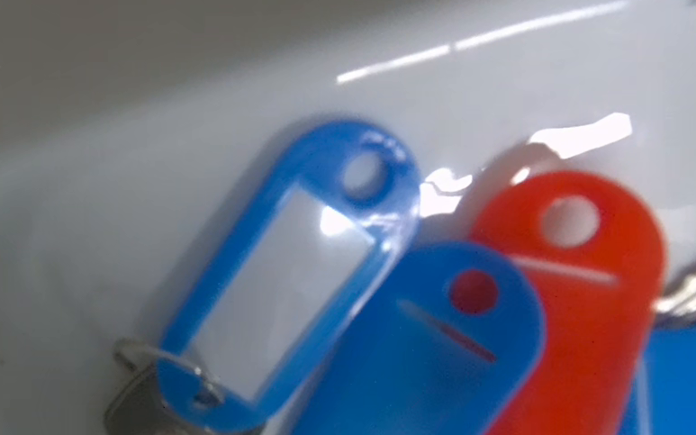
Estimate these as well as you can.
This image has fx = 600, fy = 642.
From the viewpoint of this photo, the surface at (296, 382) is 8.9 centimetres away.
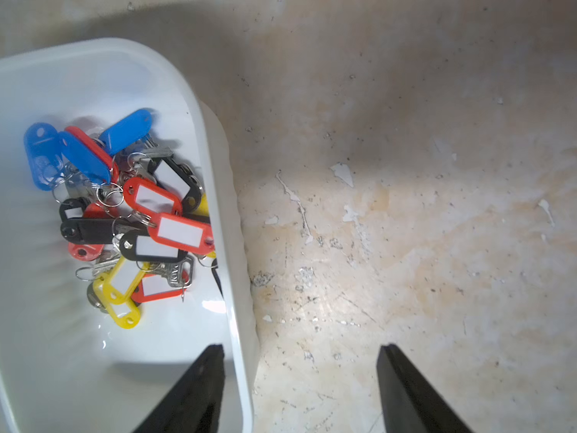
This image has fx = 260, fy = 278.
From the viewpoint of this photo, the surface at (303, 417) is 22.5 centimetres away.
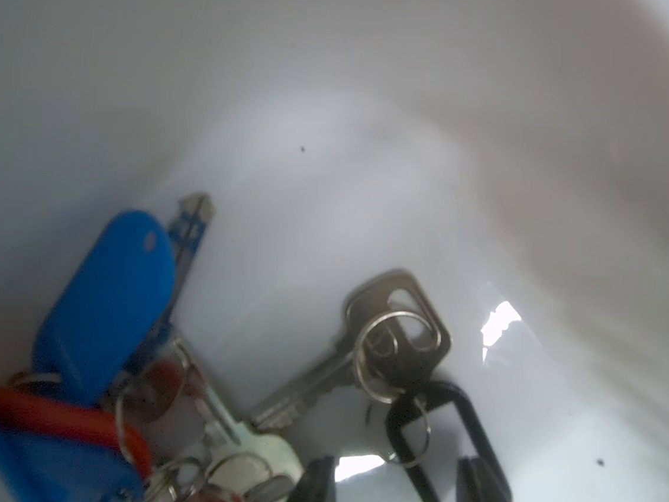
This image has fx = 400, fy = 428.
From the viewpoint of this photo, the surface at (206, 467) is 10.8 centimetres away.
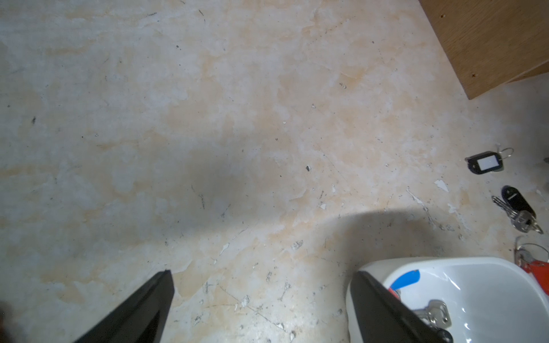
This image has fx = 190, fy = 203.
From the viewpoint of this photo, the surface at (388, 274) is 15.9 centimetres away.
